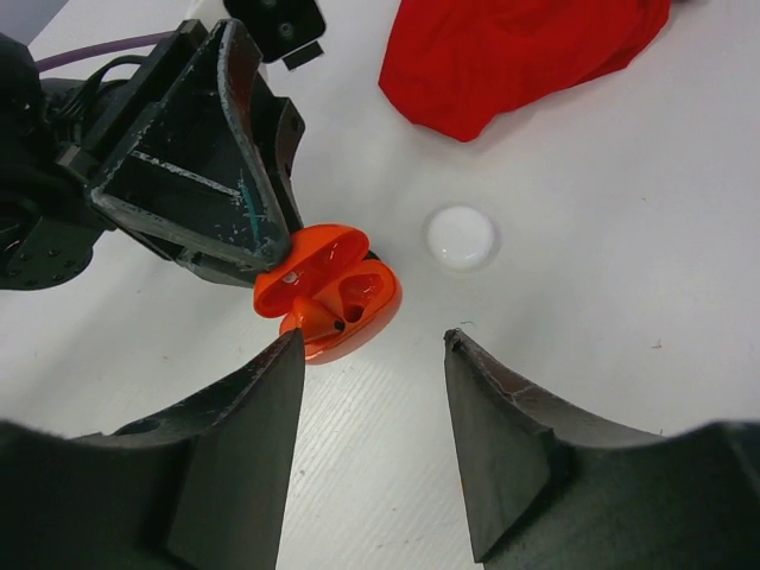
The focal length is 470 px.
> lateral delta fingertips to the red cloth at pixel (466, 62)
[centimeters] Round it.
Right 7cm.
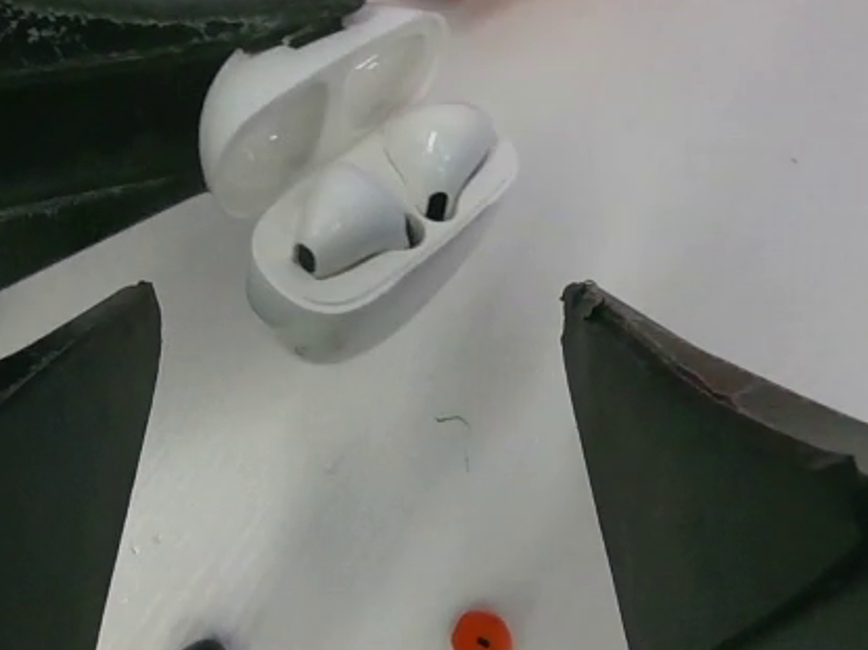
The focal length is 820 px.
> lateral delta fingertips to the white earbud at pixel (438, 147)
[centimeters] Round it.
Right 1cm.
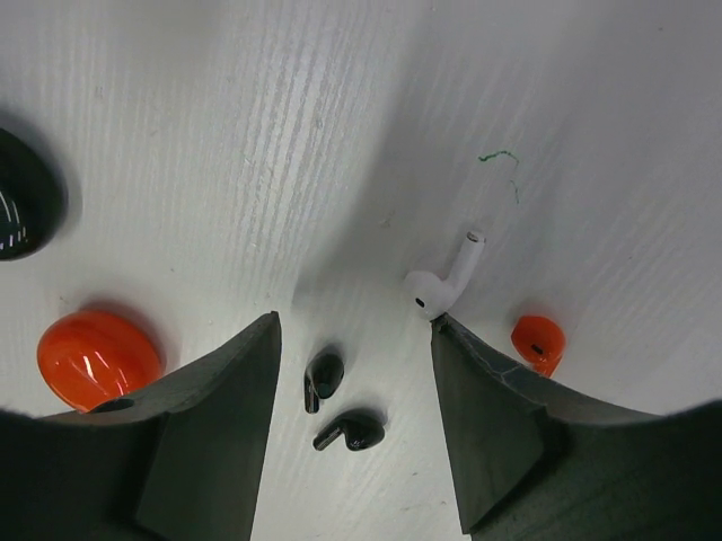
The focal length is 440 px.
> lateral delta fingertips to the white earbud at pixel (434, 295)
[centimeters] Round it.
Right 3cm.
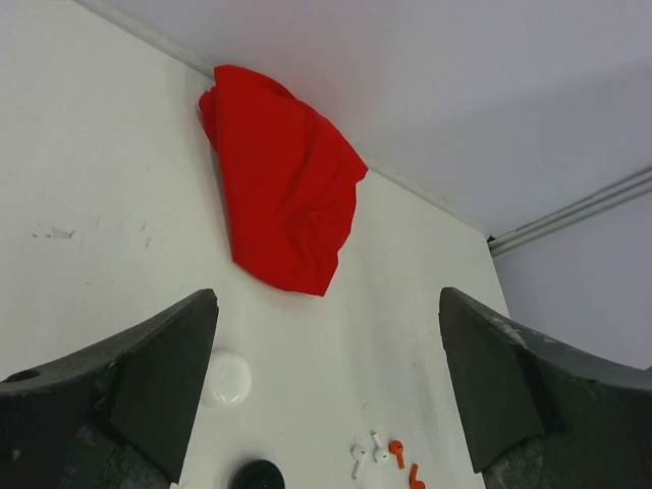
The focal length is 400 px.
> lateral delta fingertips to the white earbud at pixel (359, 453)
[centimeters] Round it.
Right 3cm.
